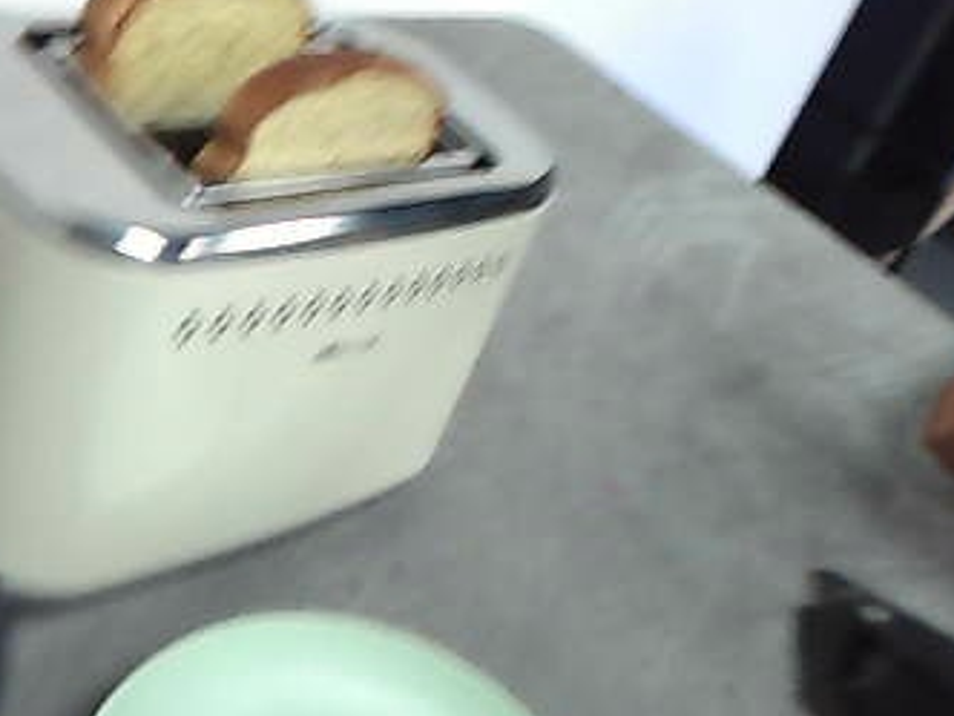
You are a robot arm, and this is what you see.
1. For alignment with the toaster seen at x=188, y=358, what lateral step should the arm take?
7.5 cm to the left
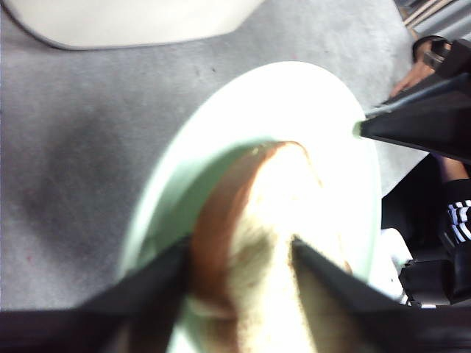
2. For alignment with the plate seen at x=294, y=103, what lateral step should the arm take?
2.8 cm to the right
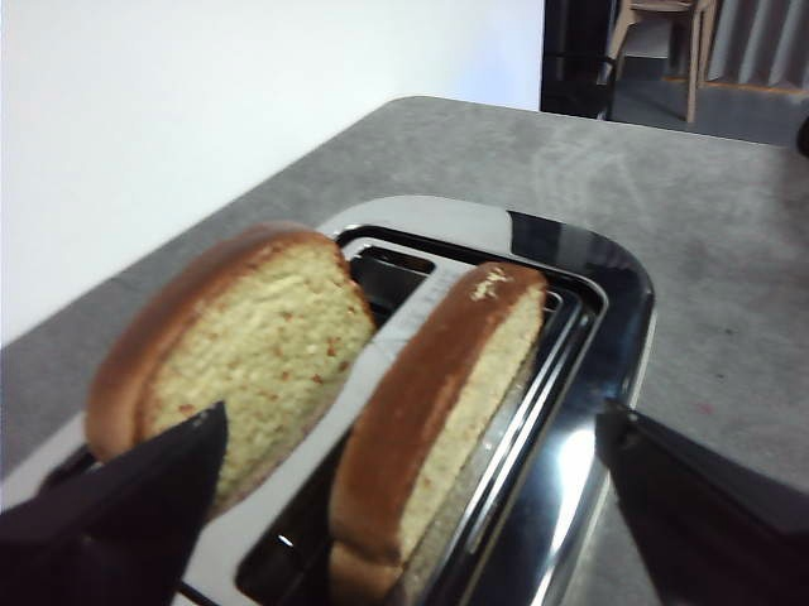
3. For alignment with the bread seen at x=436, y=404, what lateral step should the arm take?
0.5 cm to the right
